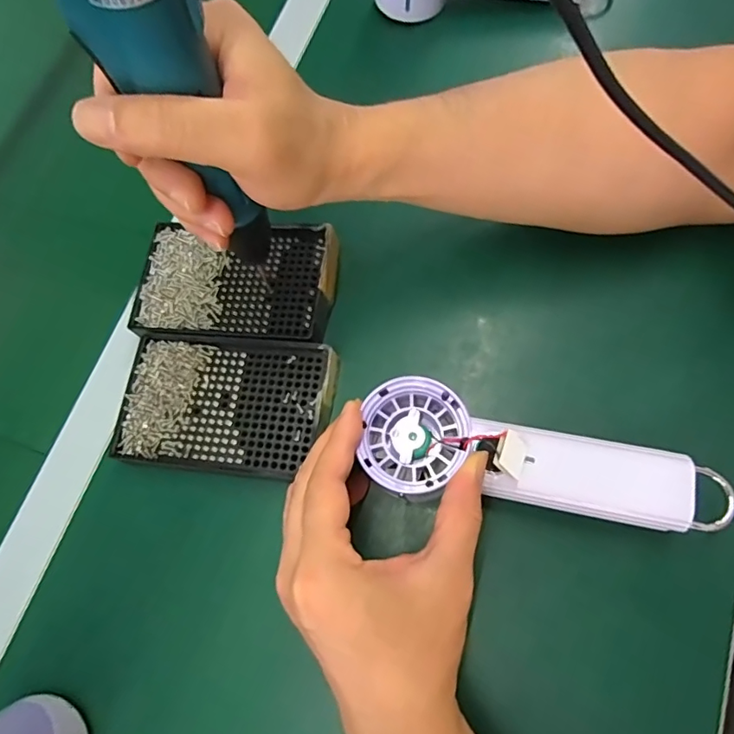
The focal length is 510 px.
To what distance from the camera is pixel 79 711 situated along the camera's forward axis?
30.3cm

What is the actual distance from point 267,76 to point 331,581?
0.212 meters

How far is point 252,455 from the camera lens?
1.076 feet

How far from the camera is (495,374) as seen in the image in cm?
33.6

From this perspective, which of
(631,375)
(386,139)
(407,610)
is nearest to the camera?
(407,610)

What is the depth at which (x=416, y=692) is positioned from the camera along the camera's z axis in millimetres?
216

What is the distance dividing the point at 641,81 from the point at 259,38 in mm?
199

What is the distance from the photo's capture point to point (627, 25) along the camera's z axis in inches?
17.22

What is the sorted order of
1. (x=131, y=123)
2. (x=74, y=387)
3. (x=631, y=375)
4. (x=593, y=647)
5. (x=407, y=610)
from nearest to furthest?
(x=131, y=123)
(x=407, y=610)
(x=593, y=647)
(x=631, y=375)
(x=74, y=387)

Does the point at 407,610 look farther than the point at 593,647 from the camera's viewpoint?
No

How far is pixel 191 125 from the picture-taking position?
193mm

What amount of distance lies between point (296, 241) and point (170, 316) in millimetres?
105

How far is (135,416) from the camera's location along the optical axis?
0.341 meters

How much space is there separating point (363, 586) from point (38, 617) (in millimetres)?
220

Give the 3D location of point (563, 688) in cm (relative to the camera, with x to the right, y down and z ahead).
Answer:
(10.9, 17.7, 28.2)

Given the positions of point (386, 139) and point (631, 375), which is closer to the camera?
point (386, 139)

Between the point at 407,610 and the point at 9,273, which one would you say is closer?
the point at 407,610

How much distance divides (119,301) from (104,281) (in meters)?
0.021

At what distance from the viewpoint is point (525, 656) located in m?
0.289

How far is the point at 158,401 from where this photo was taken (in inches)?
13.56

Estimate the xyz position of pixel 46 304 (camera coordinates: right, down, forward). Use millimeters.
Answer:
(-271, -53, 433)

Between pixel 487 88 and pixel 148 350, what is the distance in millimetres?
268

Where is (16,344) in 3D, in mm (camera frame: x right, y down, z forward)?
(-289, -19, 422)
